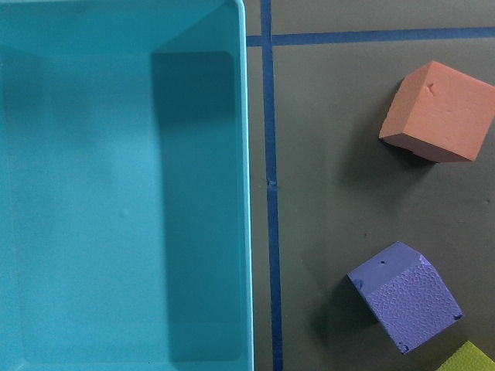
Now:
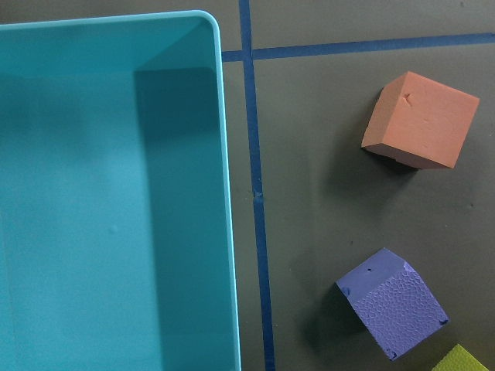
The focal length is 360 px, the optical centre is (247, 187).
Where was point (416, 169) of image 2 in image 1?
[433, 163]
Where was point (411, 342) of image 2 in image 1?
[425, 336]
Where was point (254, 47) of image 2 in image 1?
[273, 33]
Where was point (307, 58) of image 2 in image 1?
[327, 45]
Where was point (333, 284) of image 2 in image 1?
[345, 276]
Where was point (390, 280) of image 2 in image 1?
[406, 272]
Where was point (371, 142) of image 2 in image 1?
[390, 133]
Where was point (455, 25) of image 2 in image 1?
[478, 17]
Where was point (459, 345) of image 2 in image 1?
[469, 342]
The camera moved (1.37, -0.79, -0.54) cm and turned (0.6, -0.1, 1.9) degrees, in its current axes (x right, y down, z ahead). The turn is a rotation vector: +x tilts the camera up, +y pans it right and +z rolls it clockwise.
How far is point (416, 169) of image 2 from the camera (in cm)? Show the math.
Match in image 1: (433, 163)
Lens distortion: small
With the camera's turn undone = (433, 163) rotated by (-0.6, 0.1, -1.9) degrees = (433, 161)
Disparity in x = 433 − 416 = 17 px
Pixels from centre = 433 − 247 = 186 px
Depth = (focal length × move right − pixels from centre × move ahead) ÷ disparity = (360 × 1.37 − 186 × (-0.54)) ÷ 17 = (493.2 − (-100.44)) ÷ 17 = 593.64 ÷ 17 = 34.9 cm
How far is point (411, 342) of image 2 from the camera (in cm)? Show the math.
Match in image 1: (425, 336)
Lens distortion: small
With the camera's turn undone = (425, 336) rotated by (-0.6, 0.1, -1.9) degrees = (431, 335)
Disparity in x = 431 − 411 = 20 px
Pixels from centre = 431 − 247 = 184 px
Depth = (focal length × move right − pixels from centre × move ahead) ÷ disparity = (360 × 1.37 − 184 × (-0.54)) ÷ 20 = (493.2 − (-99.36)) ÷ 20 = 592.56 ÷ 20 = 29.6 cm
